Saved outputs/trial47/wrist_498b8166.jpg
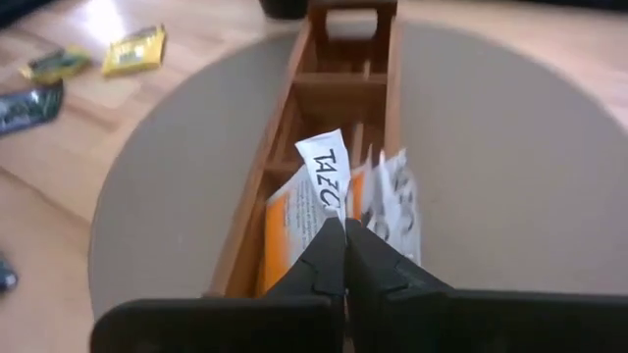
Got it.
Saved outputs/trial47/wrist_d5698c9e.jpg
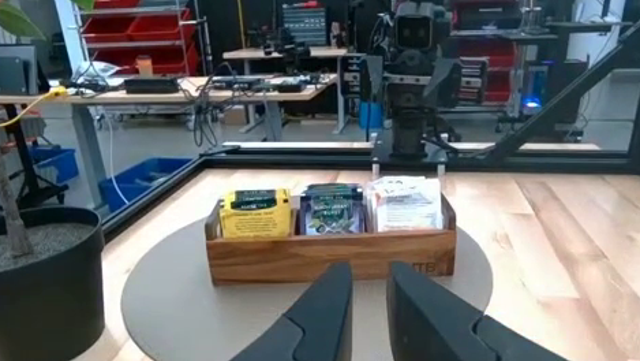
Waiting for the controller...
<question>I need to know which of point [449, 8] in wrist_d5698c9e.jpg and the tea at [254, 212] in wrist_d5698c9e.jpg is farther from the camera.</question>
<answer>point [449, 8] in wrist_d5698c9e.jpg</answer>
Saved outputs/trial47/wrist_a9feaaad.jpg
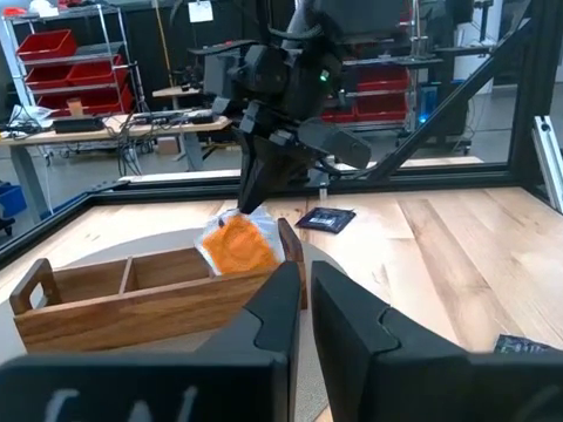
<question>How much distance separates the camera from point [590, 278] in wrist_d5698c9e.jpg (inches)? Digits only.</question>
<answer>16.4</answer>
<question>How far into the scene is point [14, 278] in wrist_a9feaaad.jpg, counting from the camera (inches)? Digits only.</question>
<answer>17.7</answer>
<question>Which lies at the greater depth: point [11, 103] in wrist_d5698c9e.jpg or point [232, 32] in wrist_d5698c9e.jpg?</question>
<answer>point [232, 32] in wrist_d5698c9e.jpg</answer>
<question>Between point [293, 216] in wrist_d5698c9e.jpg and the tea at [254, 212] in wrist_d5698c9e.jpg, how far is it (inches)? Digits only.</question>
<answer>2.3</answer>
